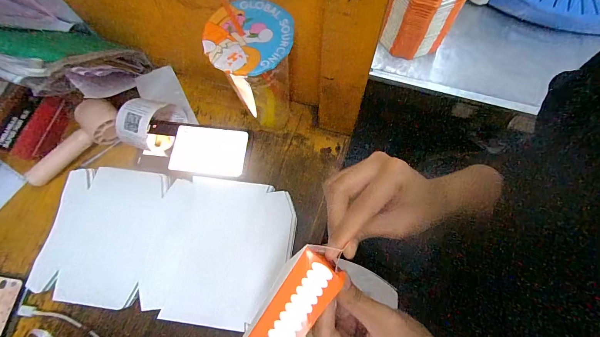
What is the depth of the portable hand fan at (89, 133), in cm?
43.9
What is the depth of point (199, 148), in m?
0.44
